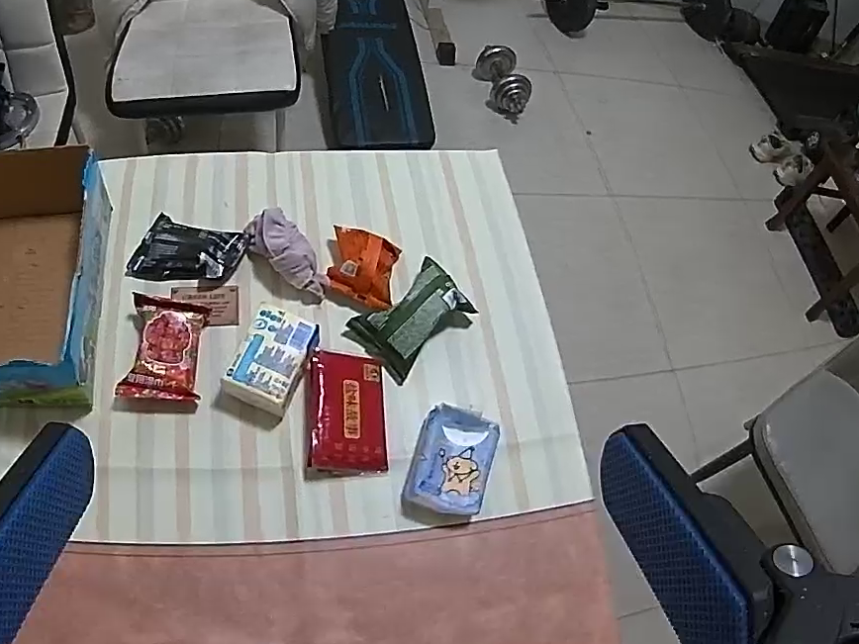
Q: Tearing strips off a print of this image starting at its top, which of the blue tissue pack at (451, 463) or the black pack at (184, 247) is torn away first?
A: The black pack
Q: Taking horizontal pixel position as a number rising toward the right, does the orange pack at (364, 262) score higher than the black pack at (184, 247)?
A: Yes
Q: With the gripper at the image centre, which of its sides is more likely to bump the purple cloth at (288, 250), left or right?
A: Left
